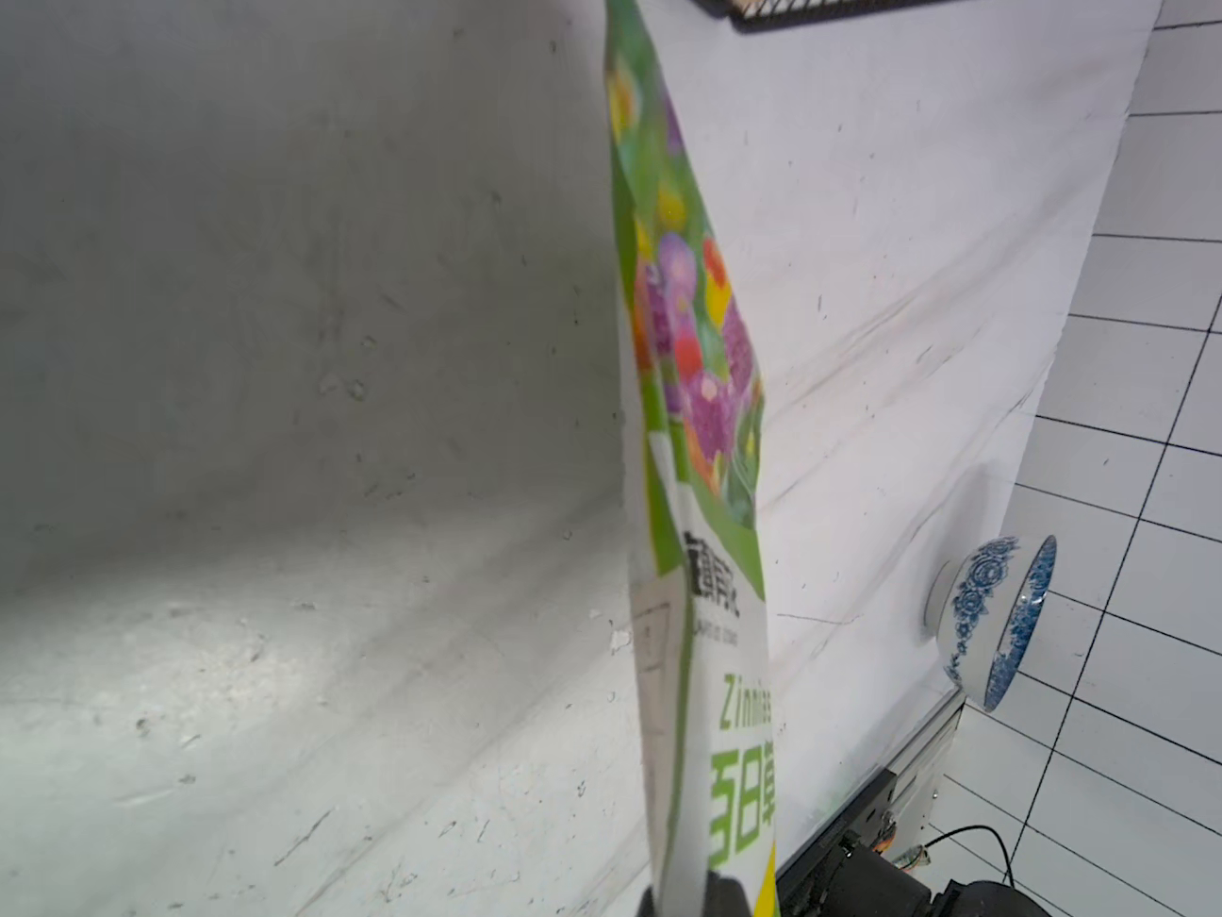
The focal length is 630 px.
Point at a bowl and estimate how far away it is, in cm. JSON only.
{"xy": [994, 621], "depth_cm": 42.3}
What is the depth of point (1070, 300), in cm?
51.6
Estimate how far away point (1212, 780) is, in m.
0.560
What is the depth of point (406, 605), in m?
0.133
